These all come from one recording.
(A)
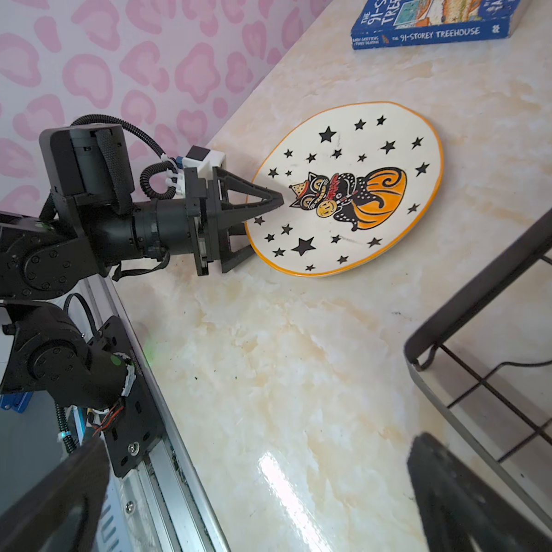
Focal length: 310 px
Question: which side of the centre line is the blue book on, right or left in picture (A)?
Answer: Right.

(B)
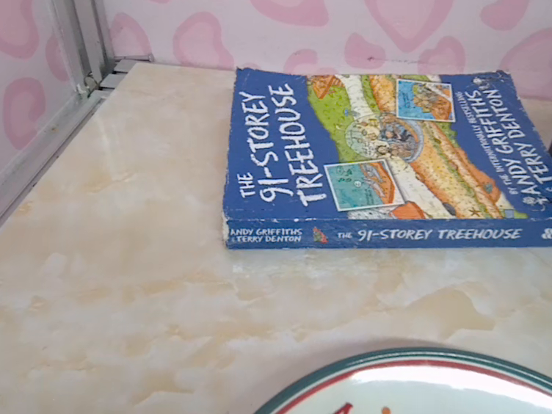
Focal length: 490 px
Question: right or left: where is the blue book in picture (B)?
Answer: Right.

